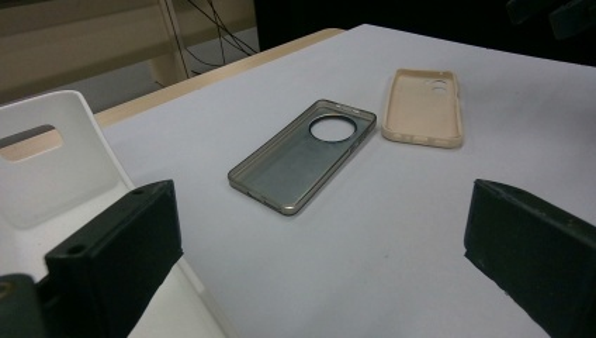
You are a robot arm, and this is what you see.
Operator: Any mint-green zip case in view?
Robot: No
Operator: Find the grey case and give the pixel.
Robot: (302,154)
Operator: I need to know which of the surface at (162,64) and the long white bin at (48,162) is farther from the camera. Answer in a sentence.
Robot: Checking the surface at (162,64) against the long white bin at (48,162), the farther from the camera turns out to be the surface at (162,64).
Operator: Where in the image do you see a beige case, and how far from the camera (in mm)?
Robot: (423,107), 378 mm
